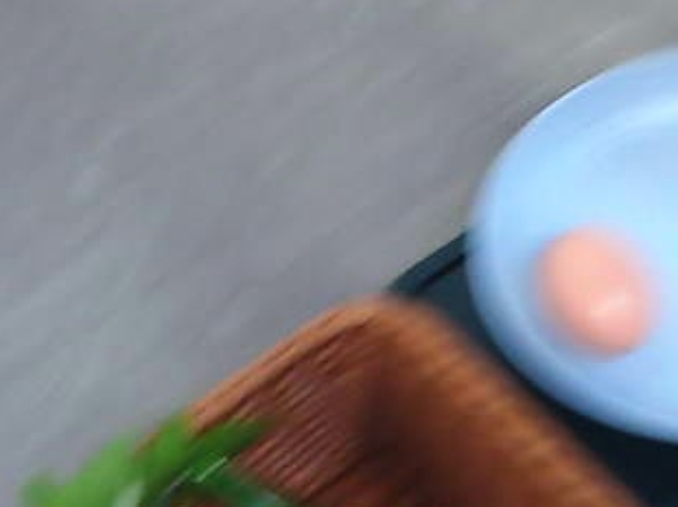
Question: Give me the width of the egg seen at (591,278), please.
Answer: Approx. 4.4 centimeters

